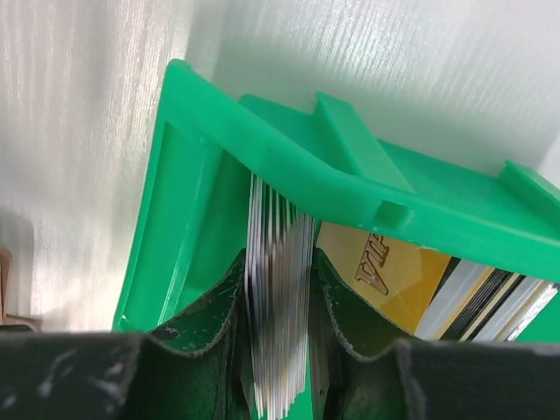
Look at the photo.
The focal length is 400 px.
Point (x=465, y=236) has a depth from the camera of 0.091m.
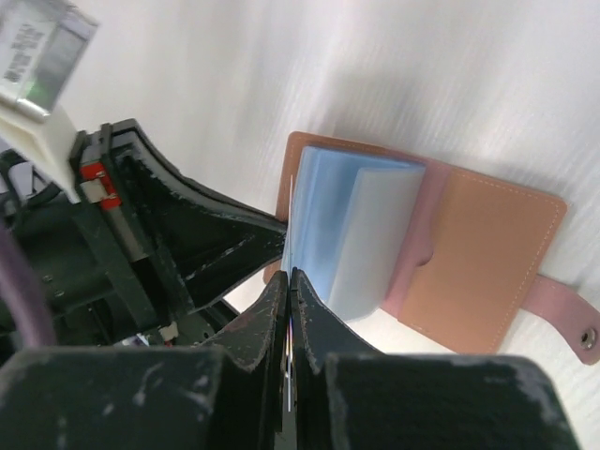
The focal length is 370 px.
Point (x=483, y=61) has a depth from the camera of 0.191m.
